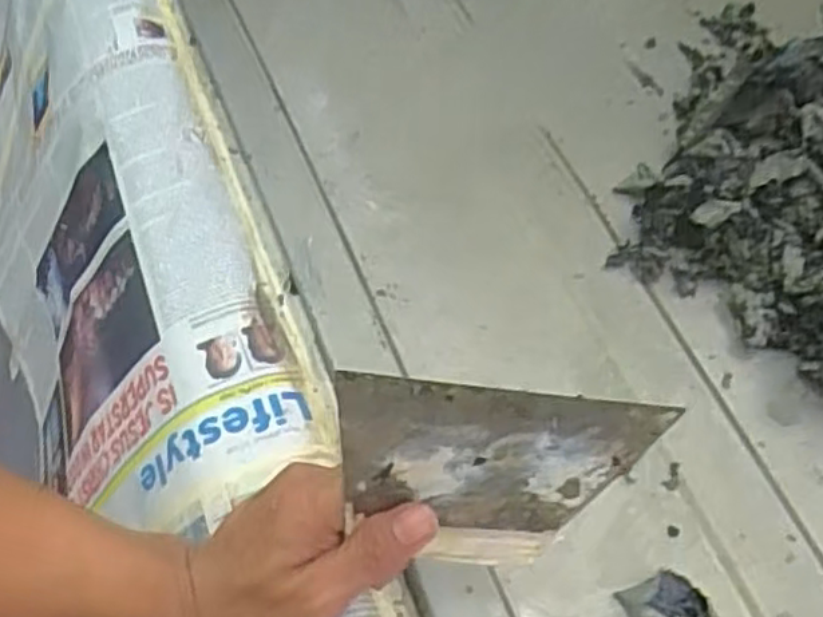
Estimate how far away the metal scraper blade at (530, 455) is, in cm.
36.9
